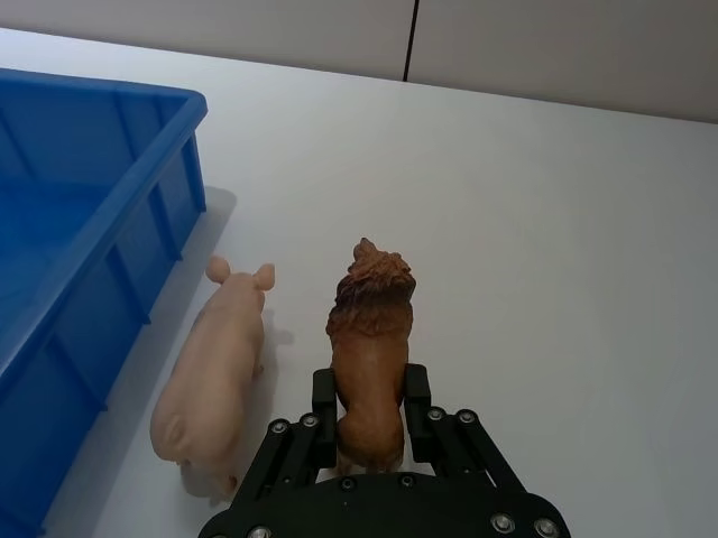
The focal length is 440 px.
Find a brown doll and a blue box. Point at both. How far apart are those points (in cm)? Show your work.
Brown doll: at (370, 325), depth ≈ 16.2 cm
Blue box: at (102, 240), depth ≈ 16.6 cm
Gap across the image ≈ 10.6 cm
Depth gap = 16.6 − 16.2 = 0.4 cm
Total distance = √(gap across the image² + depth gap²) = √(10.6² + 0.4²) = 10.6 cm
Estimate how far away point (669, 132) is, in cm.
44.2
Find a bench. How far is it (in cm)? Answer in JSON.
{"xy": [539, 248], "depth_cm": 29.9}
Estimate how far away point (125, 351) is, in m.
0.208
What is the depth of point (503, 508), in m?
0.101
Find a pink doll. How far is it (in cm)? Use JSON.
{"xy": [219, 371], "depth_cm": 15.4}
